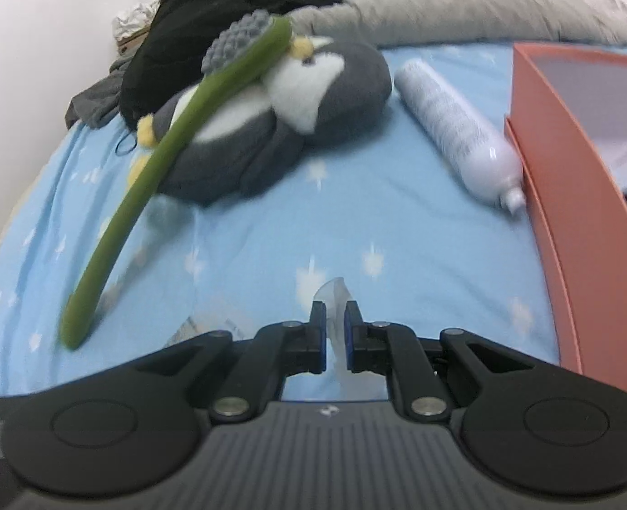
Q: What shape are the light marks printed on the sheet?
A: They are star-shaped.
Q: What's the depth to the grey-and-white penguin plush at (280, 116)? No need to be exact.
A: roughly 34 cm
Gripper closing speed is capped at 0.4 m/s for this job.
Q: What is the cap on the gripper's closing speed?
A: The gripper's closing speed is capped at 0.4 m/s.
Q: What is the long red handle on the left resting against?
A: The handle is green, not red; it rests against a plush toy.
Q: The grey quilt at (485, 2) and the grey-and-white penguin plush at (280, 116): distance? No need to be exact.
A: roughly 41 cm
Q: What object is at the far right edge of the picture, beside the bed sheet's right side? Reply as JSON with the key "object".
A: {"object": "box"}
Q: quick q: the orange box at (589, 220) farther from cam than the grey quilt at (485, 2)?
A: nope
